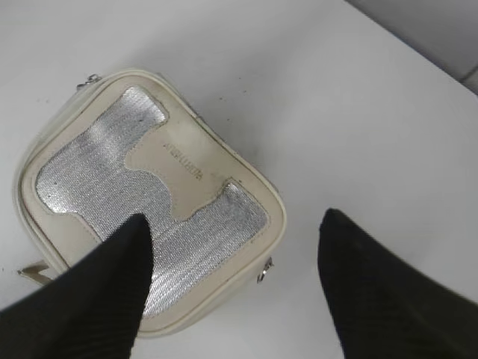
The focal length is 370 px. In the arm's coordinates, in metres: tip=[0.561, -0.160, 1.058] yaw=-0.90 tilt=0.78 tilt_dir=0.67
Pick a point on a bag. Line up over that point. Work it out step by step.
Bag: pixel (150, 203)
Where the gripper would land: (234, 270)
Gap right in the image ≈ -0.057 m
Gap up in the image ≈ 0.047 m
Image right, in the arm's axes = (cos(yaw), sin(yaw)) = (cos(-0.90), sin(-0.90)) = (0.622, -0.783)
Image up, in the arm's axes = (-sin(yaw), cos(yaw)) = (0.783, 0.622)
Move = gap right × image right + gap up × image up = -0.057 × (0.622, -0.783) + 0.047 × (0.783, 0.622) = (0.001, 0.074) m
New position = tip + move = (0.561, -0.160) + (0.001, 0.074) = (0.562, -0.086) m
Distance to move = √(0.001² + 0.074²) = 0.074 m
Already lined up (within 0.02 m)? 0.074 ≥ 0.02, so no
